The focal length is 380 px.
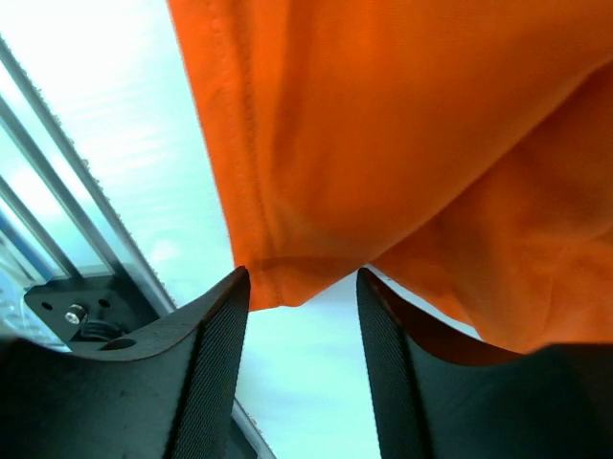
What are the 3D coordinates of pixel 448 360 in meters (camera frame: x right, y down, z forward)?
(0.023, 0.021, 0.061)

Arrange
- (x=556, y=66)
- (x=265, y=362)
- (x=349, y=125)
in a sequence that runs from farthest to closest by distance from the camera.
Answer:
(x=265, y=362)
(x=349, y=125)
(x=556, y=66)

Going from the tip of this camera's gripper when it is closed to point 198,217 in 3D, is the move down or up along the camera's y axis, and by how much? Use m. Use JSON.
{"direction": "up", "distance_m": 0.023}

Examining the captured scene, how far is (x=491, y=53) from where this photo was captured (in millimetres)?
88

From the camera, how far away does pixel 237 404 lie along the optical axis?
24.8 centimetres

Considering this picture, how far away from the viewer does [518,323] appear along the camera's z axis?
0.127 meters

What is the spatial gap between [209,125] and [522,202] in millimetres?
100

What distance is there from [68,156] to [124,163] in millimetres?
25

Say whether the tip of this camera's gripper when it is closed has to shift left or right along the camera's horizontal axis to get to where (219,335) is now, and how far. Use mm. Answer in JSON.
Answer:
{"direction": "left", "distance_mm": 20}

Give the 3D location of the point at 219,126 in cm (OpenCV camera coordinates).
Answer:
(-2.8, -3.3, 12.1)

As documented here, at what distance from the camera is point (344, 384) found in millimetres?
209

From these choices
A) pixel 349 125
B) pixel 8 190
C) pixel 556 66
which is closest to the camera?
pixel 556 66

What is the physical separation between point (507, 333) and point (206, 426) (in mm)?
105

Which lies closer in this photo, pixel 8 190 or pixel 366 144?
pixel 366 144

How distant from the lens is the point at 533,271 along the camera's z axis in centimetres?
12.1

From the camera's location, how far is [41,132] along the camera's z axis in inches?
5.64

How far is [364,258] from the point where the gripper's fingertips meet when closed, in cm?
2.8

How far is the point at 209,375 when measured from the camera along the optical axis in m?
0.087

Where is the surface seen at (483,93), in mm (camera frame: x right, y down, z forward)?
(44, -34, 93)

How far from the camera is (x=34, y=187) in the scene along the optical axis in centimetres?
16.3

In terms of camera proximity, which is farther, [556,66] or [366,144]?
[366,144]

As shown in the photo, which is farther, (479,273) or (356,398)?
(356,398)

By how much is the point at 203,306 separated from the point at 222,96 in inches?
2.48

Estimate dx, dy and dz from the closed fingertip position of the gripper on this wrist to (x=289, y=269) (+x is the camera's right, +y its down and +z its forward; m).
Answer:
(-0.004, -0.002, 0.002)

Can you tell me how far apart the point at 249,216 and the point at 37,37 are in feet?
0.294

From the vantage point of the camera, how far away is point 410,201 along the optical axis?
115 millimetres
